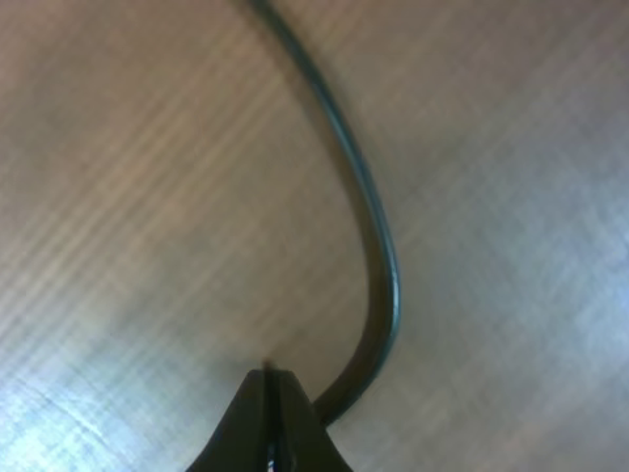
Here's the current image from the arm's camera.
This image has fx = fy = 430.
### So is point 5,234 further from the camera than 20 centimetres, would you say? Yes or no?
no

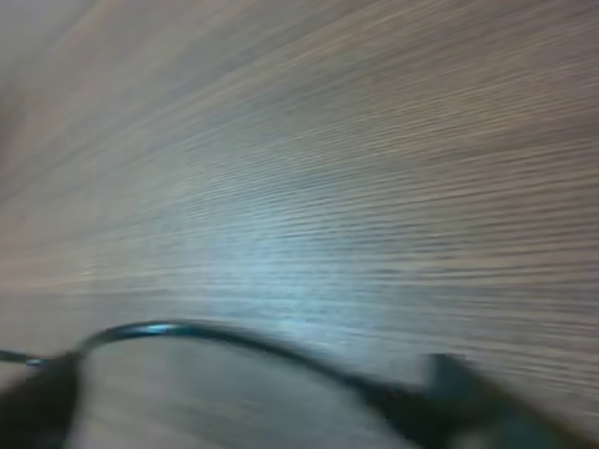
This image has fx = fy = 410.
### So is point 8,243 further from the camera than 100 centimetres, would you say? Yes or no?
no

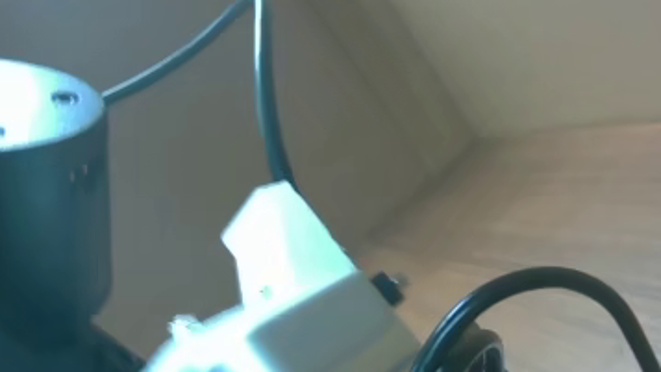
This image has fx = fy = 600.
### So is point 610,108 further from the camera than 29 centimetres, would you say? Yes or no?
yes

